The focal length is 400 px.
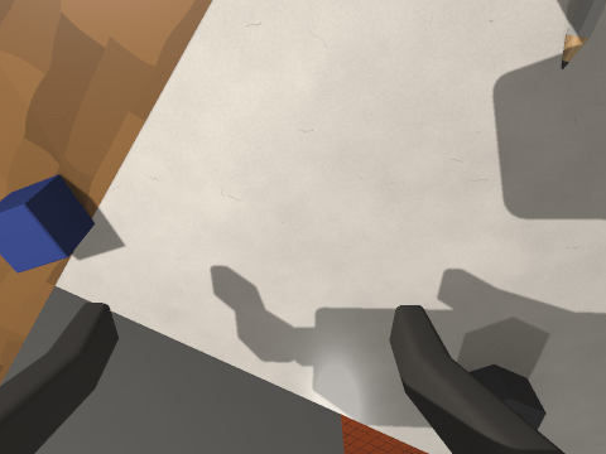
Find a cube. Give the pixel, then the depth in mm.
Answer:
[35,225], 140 mm

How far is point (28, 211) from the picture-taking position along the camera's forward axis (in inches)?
5.38

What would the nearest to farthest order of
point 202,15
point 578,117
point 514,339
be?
1. point 202,15
2. point 578,117
3. point 514,339

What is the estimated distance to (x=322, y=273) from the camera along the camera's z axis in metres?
0.185

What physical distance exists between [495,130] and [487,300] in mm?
84

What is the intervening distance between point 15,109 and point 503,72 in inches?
6.82

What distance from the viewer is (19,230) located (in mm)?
141

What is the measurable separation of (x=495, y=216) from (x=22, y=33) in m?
0.187

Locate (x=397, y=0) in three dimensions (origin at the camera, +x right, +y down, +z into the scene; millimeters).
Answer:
(28, -70, 126)

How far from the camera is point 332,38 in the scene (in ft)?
0.431

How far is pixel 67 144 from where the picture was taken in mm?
150

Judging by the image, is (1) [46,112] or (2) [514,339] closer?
(1) [46,112]

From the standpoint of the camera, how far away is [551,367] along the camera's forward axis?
220 mm

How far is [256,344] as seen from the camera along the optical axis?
212mm

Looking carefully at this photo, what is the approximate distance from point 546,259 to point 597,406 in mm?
120

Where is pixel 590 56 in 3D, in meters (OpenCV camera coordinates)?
(0.091, -0.055, 0.136)

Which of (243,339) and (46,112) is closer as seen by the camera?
(46,112)

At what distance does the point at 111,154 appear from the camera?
0.152 metres
